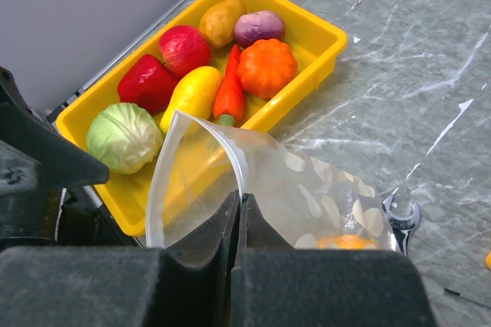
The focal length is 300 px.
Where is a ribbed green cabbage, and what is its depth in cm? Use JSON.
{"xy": [124, 136], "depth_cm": 37.6}
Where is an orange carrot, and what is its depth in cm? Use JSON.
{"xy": [230, 95], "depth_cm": 41.1}
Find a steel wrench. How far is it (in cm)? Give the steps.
Location: (402, 221)
Opposite edges: (392, 228), (421, 215)
Apparent size = sqrt((421 - 392)^2 + (228 - 215)^2) = 32 px
Real size ≈ 3.6 cm
Distance from the camera = focal length * real size / apparent size = 300 * 3.6 / 32 = 33.8 cm
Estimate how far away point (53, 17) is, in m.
0.489
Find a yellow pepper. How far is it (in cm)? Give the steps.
Location: (194, 95)
Opposite edges: (173, 93), (211, 110)
Apparent size = sqrt((211 - 173)^2 + (110 - 93)^2) = 42 px
Real size ≈ 6.0 cm
Distance from the camera = focal length * real size / apparent size = 300 * 6.0 / 42 = 42.9 cm
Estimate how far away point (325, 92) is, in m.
0.426
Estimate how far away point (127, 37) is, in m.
0.595
